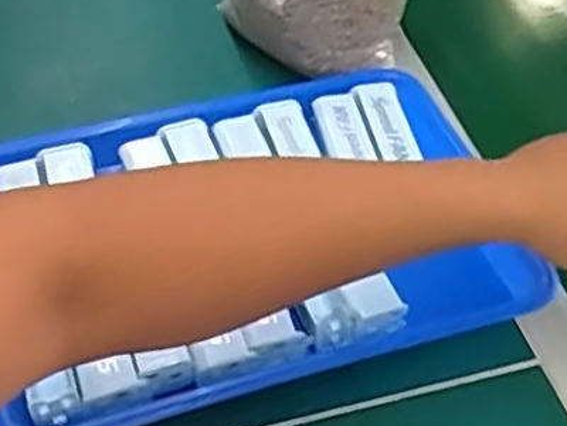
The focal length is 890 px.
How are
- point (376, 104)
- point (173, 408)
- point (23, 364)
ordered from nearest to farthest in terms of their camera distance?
1. point (23, 364)
2. point (173, 408)
3. point (376, 104)

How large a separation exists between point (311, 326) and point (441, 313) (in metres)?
0.08

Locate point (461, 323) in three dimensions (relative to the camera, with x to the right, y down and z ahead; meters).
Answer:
(0.103, 0.064, 0.508)

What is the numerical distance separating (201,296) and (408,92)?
37.4cm

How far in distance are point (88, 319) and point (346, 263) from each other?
0.12 m

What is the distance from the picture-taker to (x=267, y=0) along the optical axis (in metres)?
0.67

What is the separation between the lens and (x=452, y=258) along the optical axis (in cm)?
52.9

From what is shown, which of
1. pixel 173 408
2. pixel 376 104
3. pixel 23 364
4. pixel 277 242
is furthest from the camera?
pixel 376 104

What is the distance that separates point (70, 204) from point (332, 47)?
0.37 metres

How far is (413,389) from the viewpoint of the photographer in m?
0.51

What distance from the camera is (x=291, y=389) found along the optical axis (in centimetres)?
49.2

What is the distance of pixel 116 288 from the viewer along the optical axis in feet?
1.16

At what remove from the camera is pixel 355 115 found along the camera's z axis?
0.65 metres

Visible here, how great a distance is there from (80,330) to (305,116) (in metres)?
0.34

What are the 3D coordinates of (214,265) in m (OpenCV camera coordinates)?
(-0.028, 0.022, 0.371)

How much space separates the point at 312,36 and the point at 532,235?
287mm

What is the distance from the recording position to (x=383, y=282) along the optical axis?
514 mm

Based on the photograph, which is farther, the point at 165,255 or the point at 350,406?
the point at 350,406

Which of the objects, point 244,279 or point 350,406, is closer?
point 244,279

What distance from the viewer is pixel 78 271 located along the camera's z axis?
1.136ft

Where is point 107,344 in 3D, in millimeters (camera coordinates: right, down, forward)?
(-73, 55, 369)

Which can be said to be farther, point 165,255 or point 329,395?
point 329,395

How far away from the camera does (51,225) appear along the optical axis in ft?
1.13
